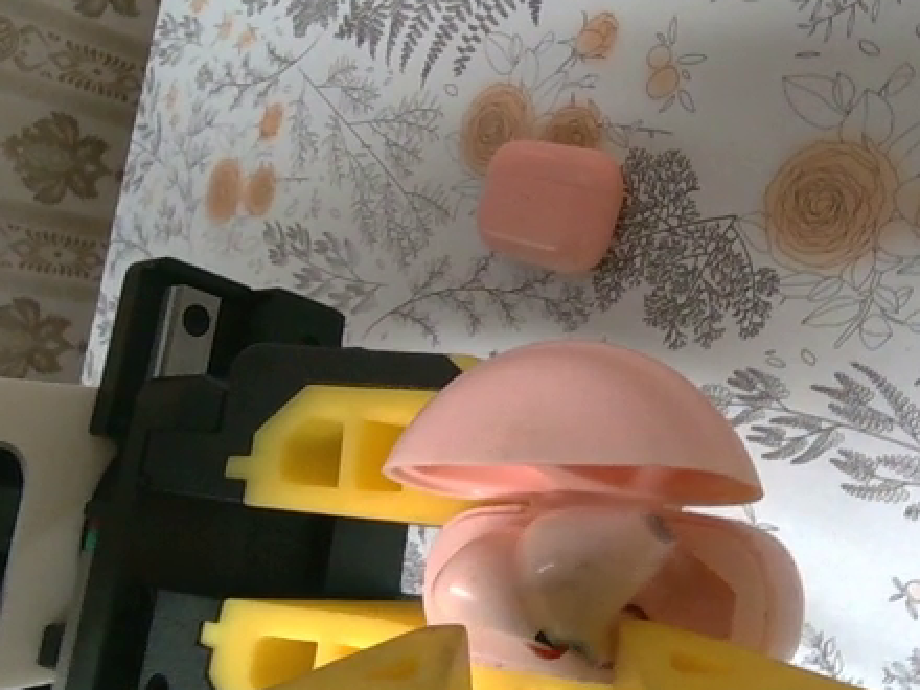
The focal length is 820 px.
I'd like to know the width of the lid at 553,417.
Probably around 17 millimeters.
What's the real length of the lid at 553,417, longest dimension?
37 millimeters end to end.
